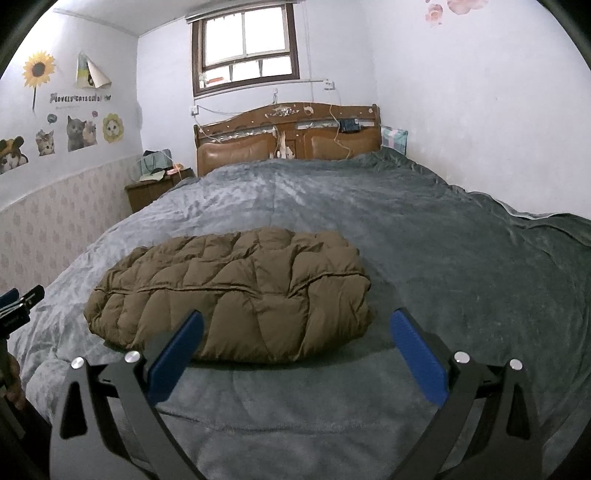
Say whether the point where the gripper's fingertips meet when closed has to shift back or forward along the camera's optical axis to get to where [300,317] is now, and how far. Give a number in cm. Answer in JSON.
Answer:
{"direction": "forward", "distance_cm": 13.9}

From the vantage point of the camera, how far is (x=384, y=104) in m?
1.788

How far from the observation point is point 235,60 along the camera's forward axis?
1.786 meters

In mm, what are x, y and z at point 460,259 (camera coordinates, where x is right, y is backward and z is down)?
(404, -460, 39)

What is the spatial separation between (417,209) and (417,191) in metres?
0.243

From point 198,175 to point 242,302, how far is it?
2.159m

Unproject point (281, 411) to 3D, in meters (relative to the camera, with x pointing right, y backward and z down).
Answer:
(-0.019, -0.211, 0.195)

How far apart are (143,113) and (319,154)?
2157 millimetres

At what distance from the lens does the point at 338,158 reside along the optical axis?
1973 mm

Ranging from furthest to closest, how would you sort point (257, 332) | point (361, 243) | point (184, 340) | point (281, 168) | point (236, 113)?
point (236, 113), point (281, 168), point (361, 243), point (257, 332), point (184, 340)

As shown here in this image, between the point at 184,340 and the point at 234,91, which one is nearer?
the point at 184,340

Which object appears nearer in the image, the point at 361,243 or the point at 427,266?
the point at 427,266

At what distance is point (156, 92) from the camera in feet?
5.947

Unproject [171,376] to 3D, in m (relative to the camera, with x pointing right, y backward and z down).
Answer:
(-0.050, -0.069, 0.053)

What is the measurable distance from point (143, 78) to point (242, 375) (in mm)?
3143

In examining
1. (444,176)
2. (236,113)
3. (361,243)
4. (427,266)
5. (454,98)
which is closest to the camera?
(427,266)

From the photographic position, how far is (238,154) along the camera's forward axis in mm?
1994

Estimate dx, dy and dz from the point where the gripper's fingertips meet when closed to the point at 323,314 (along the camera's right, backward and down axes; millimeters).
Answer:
(31, -137, 49)

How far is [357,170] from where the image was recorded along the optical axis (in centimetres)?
148.7

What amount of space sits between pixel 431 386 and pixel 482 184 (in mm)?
1170

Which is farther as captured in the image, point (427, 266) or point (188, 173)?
point (188, 173)

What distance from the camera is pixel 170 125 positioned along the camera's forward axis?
2.004 meters

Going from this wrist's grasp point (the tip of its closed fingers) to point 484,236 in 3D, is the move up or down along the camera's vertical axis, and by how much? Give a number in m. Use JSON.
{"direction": "up", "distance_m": 0.058}

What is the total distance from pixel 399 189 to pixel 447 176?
0.428 metres

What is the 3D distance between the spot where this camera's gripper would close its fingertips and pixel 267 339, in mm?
157

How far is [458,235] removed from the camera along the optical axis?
1.856 feet

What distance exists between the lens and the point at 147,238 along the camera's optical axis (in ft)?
2.308
